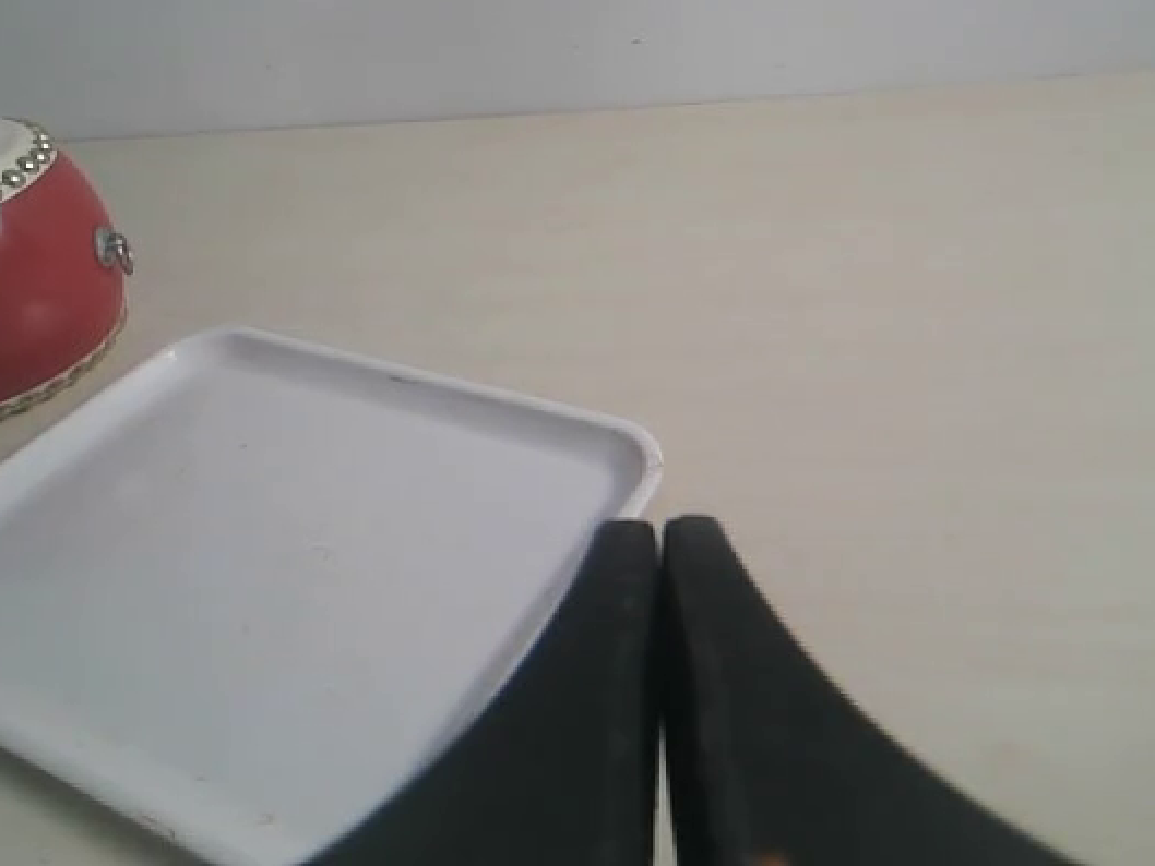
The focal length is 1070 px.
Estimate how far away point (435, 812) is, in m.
0.066
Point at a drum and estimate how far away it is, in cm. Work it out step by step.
Position in the image: (40, 260)
Opposite edges: (41, 129), (41, 400)
Span in pixels = 400 − 129 = 271 px
Physical span ≈ 12.1 cm
Depth = focal length × physical span / span in pixels = 1070 × 12.1 / 271 = 47.8 cm
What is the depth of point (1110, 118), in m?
0.611
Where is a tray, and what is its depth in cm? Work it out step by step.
Position in the image: (243, 592)
Opposite edges: (72, 784), (406, 368)
Span in pixels = √((406 − 72)² + (784 − 368)²) = 533 px
Physical span ≈ 20.2 cm
Depth = focal length × physical span / span in pixels = 1070 × 20.2 / 533 = 40.6 cm
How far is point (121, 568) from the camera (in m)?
0.388
